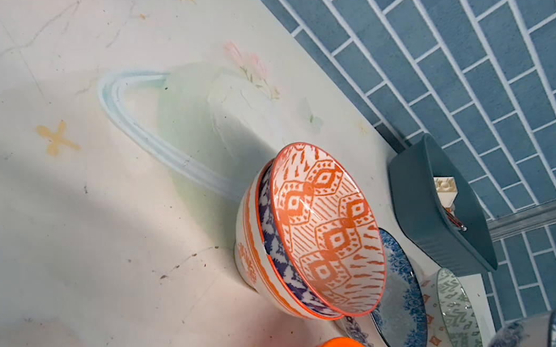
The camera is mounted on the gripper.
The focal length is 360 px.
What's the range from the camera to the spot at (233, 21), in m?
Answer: Roughly 0.425 m
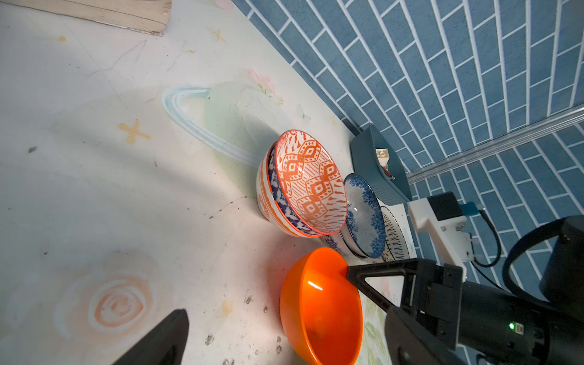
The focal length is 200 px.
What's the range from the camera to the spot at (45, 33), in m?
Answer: Roughly 0.161 m
